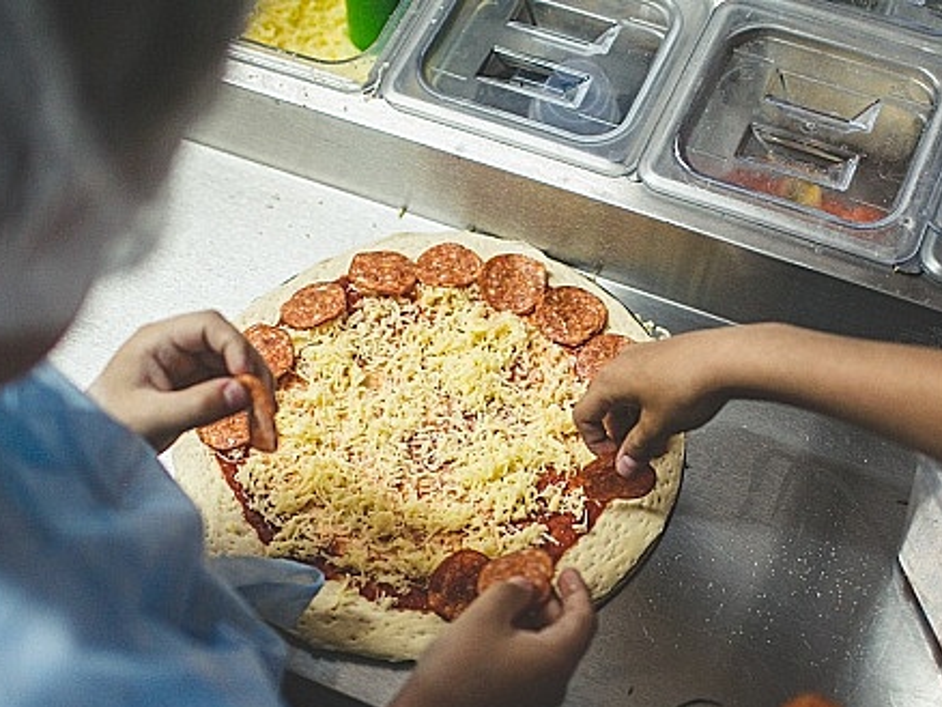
1. Range to the raw pizza dough? Use a full sentence.
The camera sees the raw pizza dough at a depth of 1133 mm.
2. Work out how much farther the spot at [469, 54] lies from the camera than the spot at [44, 252] does. Use a full sentence.
The spot at [469, 54] is more remote from the camera than the spot at [44, 252] by 529 mm.
3. The pizza: more than 600 mm from the lens or not? True or false?
True
4. Please report the distance between the lens and the spot at [745, 383]. Use a full sentence.
From where the picture was taken, the spot at [745, 383] is about 1058 mm away.
5. Could you estimate how far the spot at [78, 52] is from the camera? Use a full sentence.
The z-distance from the camera to the spot at [78, 52] is 741 mm.
